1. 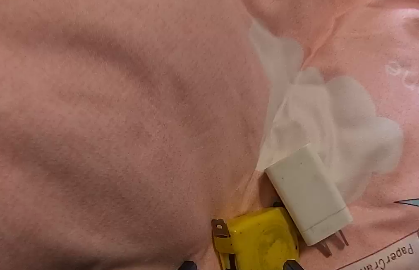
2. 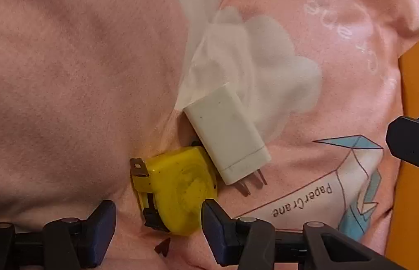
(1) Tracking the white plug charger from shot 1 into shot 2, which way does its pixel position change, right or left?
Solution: left
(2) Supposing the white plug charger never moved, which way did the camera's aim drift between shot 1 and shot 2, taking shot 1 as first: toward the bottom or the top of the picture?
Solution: the bottom
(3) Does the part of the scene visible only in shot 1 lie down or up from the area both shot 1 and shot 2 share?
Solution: up
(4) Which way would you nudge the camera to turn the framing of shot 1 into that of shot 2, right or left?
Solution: right
